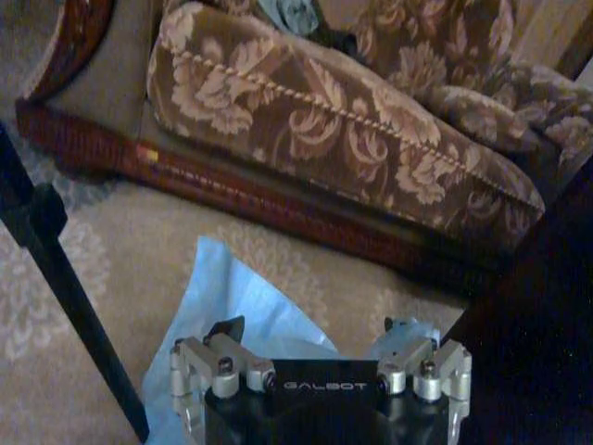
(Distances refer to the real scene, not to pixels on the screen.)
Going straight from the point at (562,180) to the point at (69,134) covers 156.1cm.
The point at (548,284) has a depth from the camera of 61.6cm.
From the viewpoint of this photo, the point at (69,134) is 78.1cm away.
